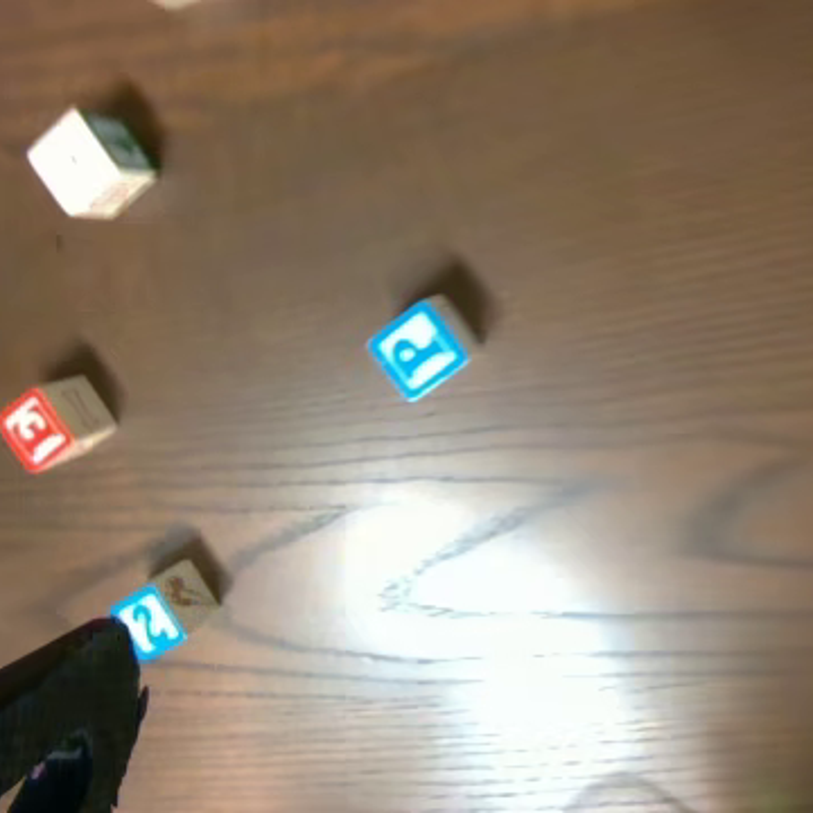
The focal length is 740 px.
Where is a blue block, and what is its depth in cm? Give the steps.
Location: (156, 631)
Edges: (131, 596), (166, 652)
Apparent size = √((166 − 131)² + (652 − 596)²) = 66 px
Real size ≈ 3.0 cm
Depth = focal length × real size / apparent size = 740 × 3.0 / 66 = 33.6 cm
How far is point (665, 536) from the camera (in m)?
0.31
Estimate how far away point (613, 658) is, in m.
0.33
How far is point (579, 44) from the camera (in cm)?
28.0
